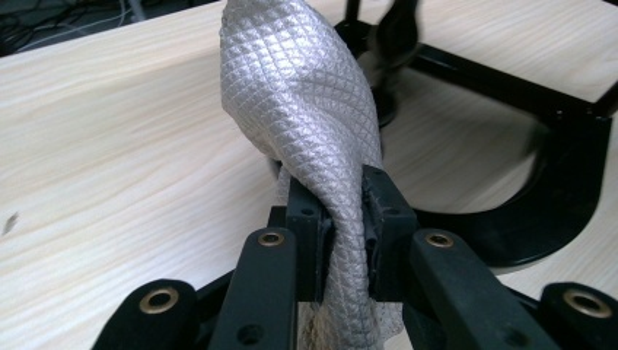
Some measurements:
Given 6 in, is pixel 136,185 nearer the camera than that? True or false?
false
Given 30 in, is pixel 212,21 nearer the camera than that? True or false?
true
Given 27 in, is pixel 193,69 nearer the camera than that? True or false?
true
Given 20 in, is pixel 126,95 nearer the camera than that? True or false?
true
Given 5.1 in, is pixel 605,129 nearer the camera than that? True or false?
false
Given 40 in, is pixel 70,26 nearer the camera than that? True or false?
false
